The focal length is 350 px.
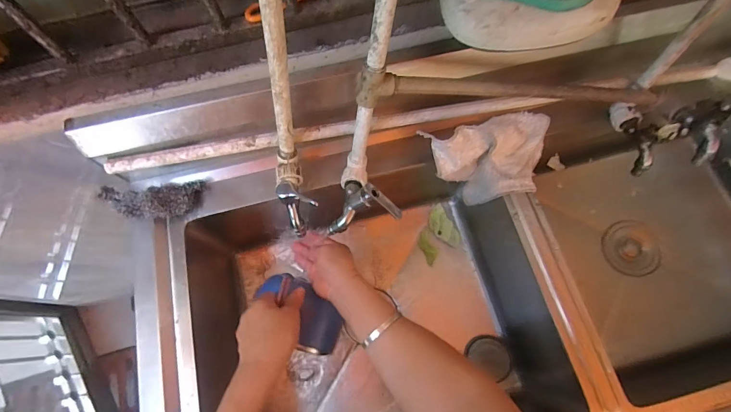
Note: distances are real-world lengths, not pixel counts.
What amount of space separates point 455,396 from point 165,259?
0.44 m

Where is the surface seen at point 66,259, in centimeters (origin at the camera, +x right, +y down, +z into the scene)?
(-102.9, 18.3, 120.8)

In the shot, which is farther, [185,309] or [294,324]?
[185,309]

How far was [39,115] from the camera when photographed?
1.575ft

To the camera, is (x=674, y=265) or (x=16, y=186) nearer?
(x=674, y=265)

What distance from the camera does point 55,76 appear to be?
486 mm

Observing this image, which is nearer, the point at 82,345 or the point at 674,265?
the point at 674,265

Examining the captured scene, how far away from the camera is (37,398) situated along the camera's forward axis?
3.879ft

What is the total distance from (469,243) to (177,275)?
554mm

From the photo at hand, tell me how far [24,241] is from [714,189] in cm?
181.7

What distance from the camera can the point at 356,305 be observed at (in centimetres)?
44.9

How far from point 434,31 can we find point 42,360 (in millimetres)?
1377

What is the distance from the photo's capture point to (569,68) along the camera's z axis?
2.224 ft

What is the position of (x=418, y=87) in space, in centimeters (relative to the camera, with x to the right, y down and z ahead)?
(6.7, -15.0, 44.2)

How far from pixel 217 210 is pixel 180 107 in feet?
0.55

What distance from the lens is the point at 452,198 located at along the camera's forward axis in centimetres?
79.0

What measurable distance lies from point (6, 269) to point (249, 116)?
1.07 m

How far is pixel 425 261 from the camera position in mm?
747

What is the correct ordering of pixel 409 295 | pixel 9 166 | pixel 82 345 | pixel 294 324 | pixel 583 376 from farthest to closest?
pixel 82 345 → pixel 9 166 → pixel 409 295 → pixel 583 376 → pixel 294 324

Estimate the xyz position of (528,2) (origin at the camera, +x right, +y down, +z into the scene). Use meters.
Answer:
(0.162, -0.202, 0.349)

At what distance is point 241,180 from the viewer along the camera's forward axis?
0.57m

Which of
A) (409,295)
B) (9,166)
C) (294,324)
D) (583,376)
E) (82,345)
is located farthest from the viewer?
(82,345)

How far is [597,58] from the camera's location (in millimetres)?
640
